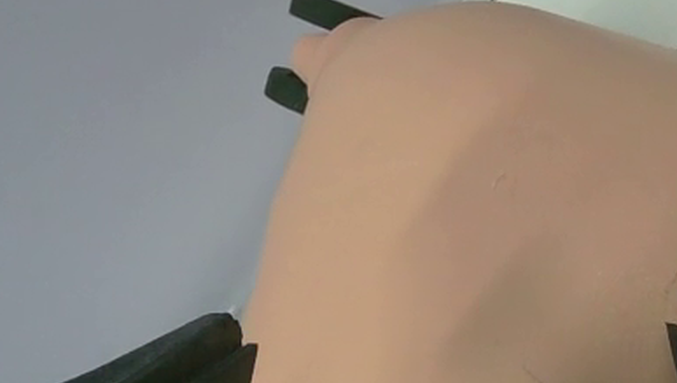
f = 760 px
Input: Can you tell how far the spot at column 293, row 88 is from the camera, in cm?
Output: 31.6
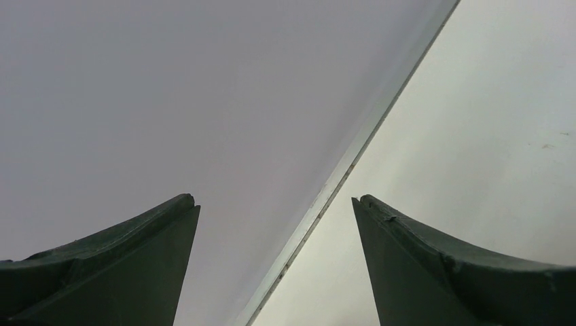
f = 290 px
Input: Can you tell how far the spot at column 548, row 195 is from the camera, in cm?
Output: 24.4
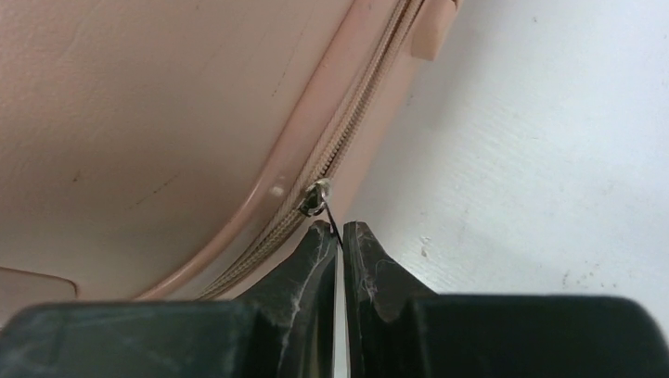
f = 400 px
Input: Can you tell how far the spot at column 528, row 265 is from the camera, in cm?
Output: 22.4
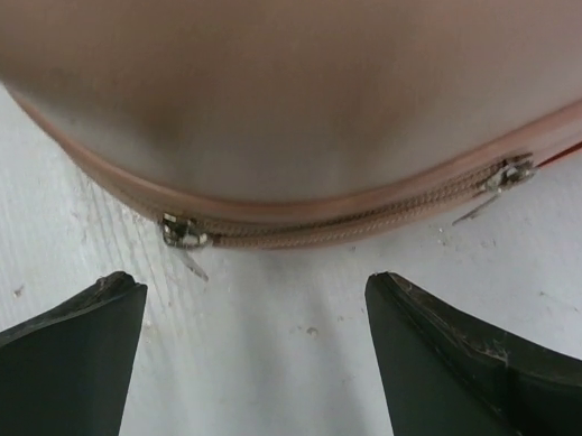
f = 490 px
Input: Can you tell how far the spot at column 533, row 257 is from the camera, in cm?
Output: 24.7
